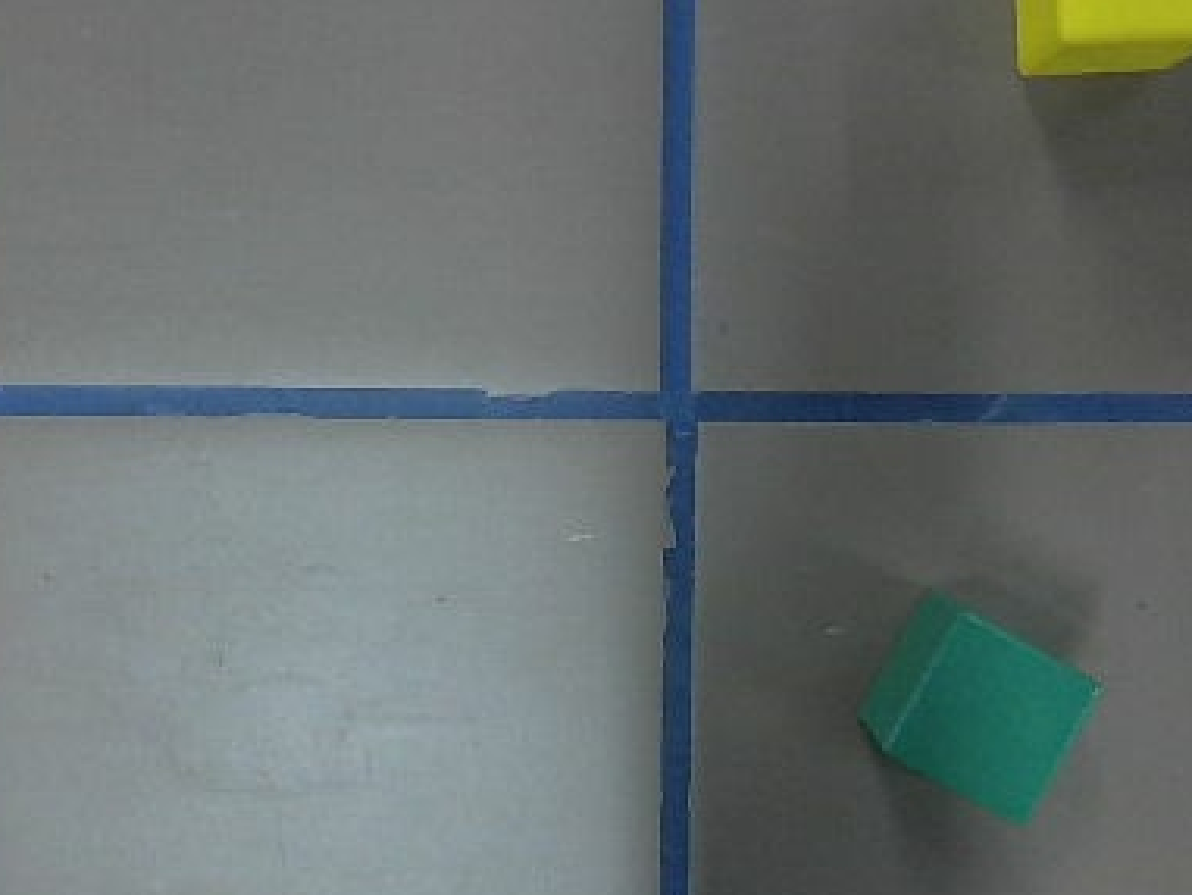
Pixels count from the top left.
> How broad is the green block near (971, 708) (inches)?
Best guess: 2.4 inches.
